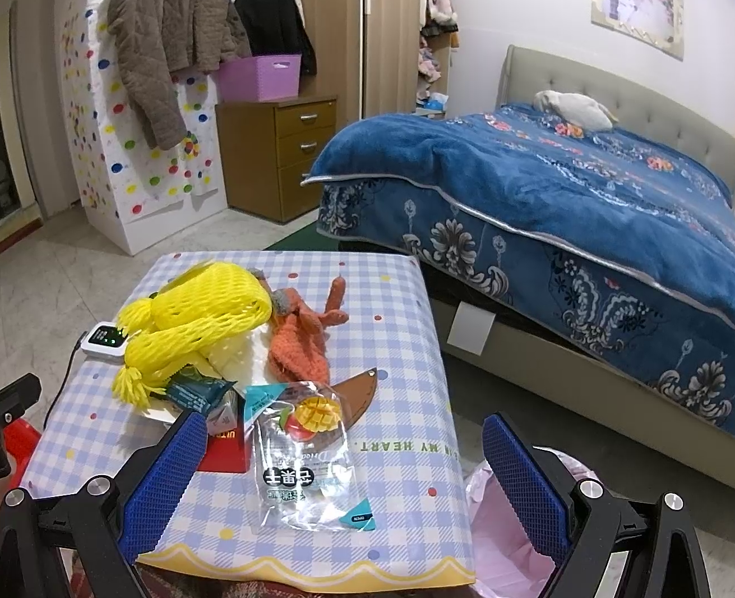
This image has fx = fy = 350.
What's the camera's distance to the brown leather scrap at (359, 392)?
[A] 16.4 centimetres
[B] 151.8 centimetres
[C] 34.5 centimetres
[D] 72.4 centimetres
C
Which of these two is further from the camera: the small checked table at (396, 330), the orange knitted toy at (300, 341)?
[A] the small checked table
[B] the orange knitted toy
A
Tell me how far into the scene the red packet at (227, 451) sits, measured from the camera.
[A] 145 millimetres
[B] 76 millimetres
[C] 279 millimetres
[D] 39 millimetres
C
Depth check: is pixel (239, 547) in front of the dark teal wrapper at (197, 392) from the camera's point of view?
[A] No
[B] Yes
B
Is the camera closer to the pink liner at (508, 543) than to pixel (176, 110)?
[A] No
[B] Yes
B
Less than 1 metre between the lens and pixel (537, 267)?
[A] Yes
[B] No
A
